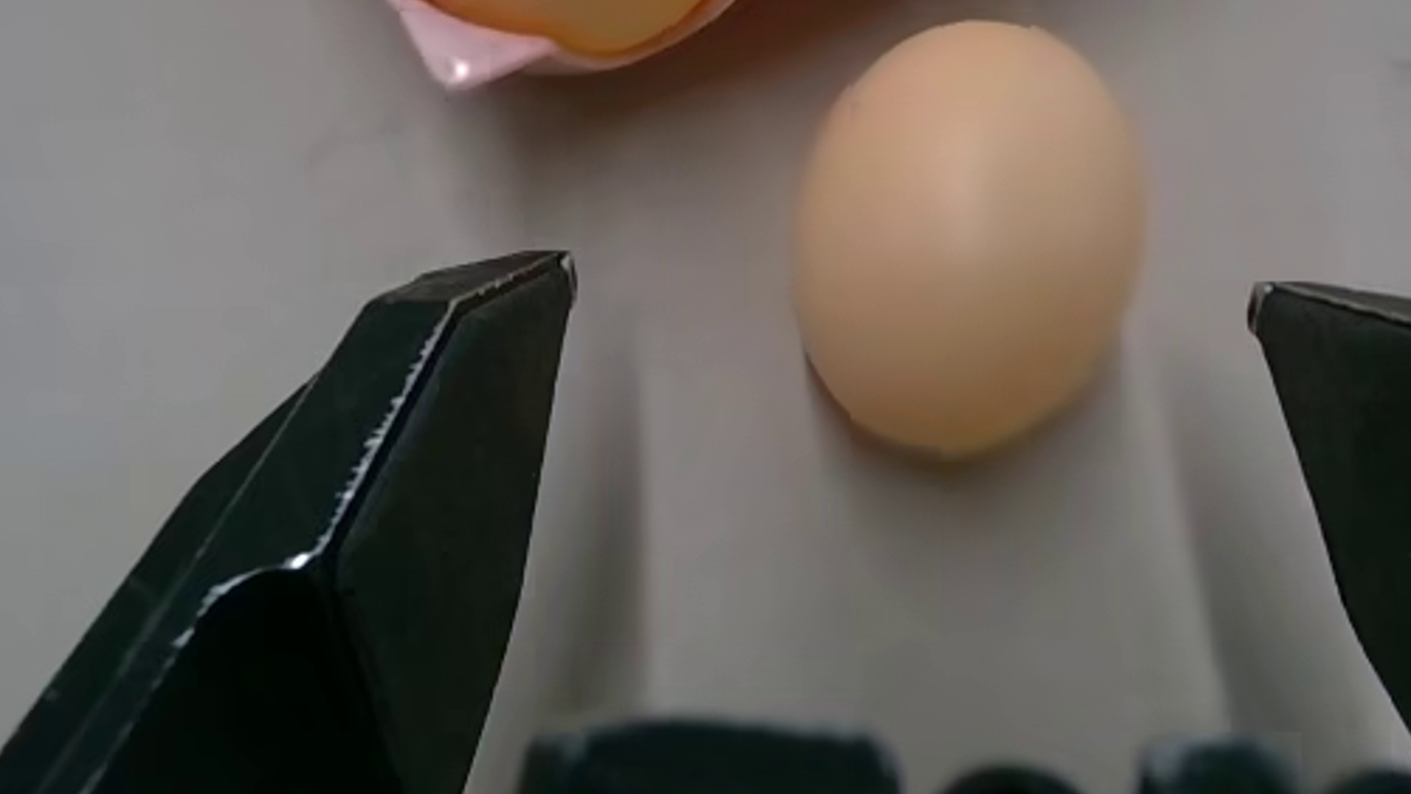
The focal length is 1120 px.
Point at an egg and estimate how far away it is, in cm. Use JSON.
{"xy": [973, 187], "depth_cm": 10.6}
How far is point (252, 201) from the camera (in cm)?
12.3
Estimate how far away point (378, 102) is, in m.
0.13
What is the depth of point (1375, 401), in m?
0.08
